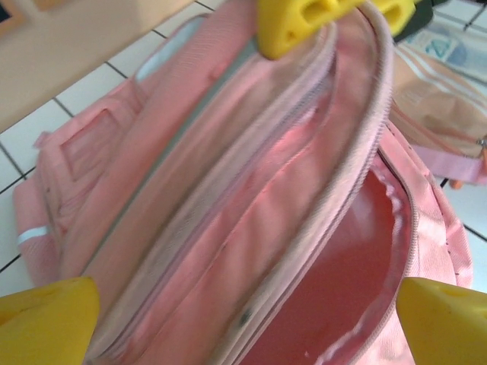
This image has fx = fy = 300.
**Tell me whether the white reflective strip near (30, 234) is left or right of the end effector. Use a full sentence.**
To reach the white reflective strip near (30, 234), the hand has to go left.

**Tell me the along-axis distance from the gripper's tips to the white reflective strip near (30, 234). Give it in centimeters. Use a full sentence.**
Projected onto the approach axis, the distance from the fingertips to the white reflective strip near (30, 234) comes to 20.3 cm.

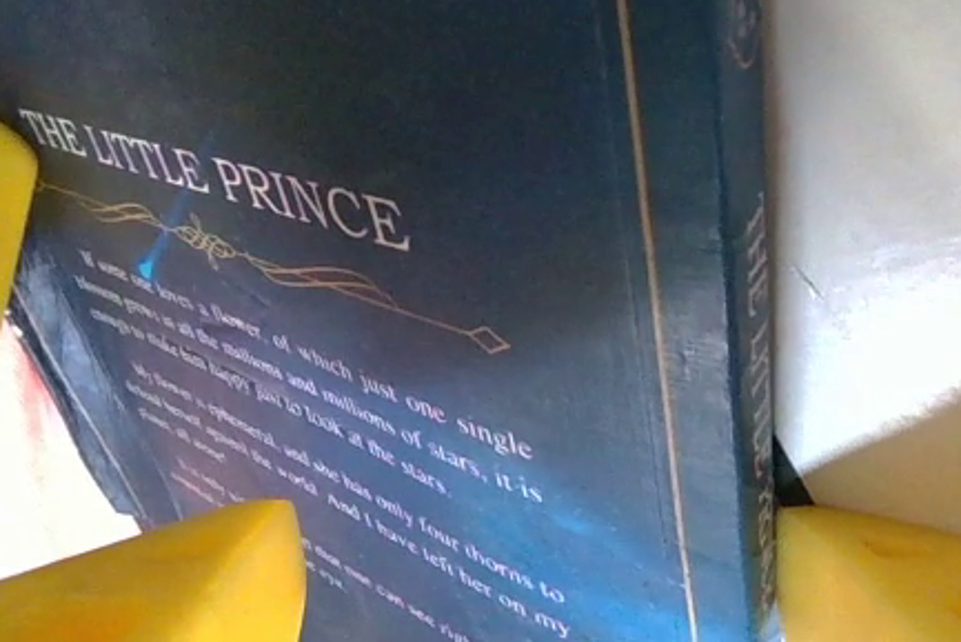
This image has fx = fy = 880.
**Tell me whether the book near (389, 81) is left or right of the end effector. Use a full sentence.**
To reach the book near (389, 81), the hand has to go left.

**Tell me the along-axis distance from the gripper's tips to the book near (389, 81). Give it in centimeters. Use a full sentence.**
Projected onto the approach axis, the distance from the fingertips to the book near (389, 81) comes to 0.8 cm.

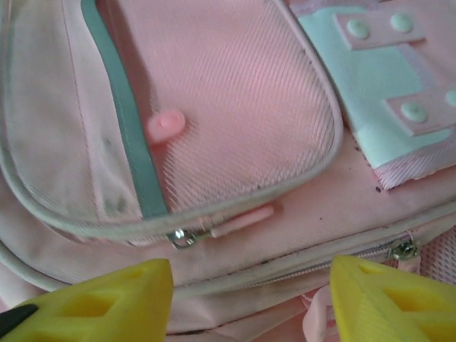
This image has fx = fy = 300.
**Tell me whether the round pink snap near (165, 125) is left or right of the end effector. Use a full sentence.**
To reach the round pink snap near (165, 125), the hand has to go left.

**Tell me the along-axis distance from the gripper's tips to the round pink snap near (165, 125). Give it in centimeters. Use a full sentence.**
Projected onto the approach axis, the distance from the fingertips to the round pink snap near (165, 125) comes to 6.2 cm.

